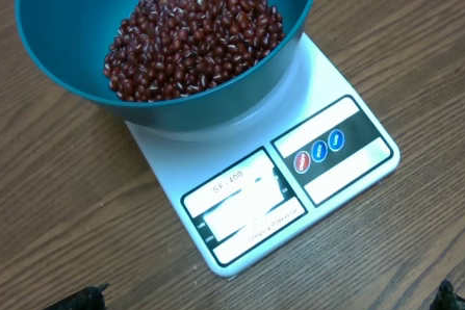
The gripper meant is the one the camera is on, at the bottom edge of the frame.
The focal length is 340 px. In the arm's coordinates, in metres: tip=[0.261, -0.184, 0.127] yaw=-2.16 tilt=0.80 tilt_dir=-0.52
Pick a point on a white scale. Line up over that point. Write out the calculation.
White scale: at (256, 175)
Where the gripper would land: (285, 308)
Error right in the picture ≈ -0.018 m
Error up in the picture ≈ 0.087 m
Picture right, in the arm's axes = (cos(yaw), sin(yaw)) = (cos(-2.16), sin(-2.16)) = (-0.556, -0.831)
Picture up, in the arm's axes = (-sin(yaw), cos(yaw)) = (0.831, -0.556)
Move = error right × picture right + error up × picture up = -0.018 × (-0.556, -0.831) + 0.087 × (0.831, -0.556) = (0.082, -0.033) m
Goal = tip + move = (0.261, -0.184) + (0.082, -0.033) = (0.343, -0.217) m
Distance to move = √(0.082² + (-0.033)²) = 0.088 m
Already lined up (within 0.02 m)? 0.088 ≥ 0.02, so no
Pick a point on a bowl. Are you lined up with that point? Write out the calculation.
Bowl: at (67, 27)
Where the gripper would land: (285, 308)
Error right in the picture ≈ -0.134 m
Error up in the picture ≈ 0.167 m
Picture right, in the arm's axes = (cos(yaw), sin(yaw)) = (cos(-2.16), sin(-2.16)) = (-0.556, -0.831)
Picture up, in the arm's axes = (-sin(yaw), cos(yaw)) = (0.831, -0.556)
Move = error right × picture right + error up × picture up = -0.134 × (-0.556, -0.831) + 0.167 × (0.831, -0.556) = (0.213, 0.019) m
Goal = tip + move = (0.261, -0.184) + (0.213, 0.019) = (0.474, -0.165) m
Distance to move = √(0.213² + 0.019²) = 0.214 m
Lined up (within 0.02 m)? 0.214 ≥ 0.02, so no
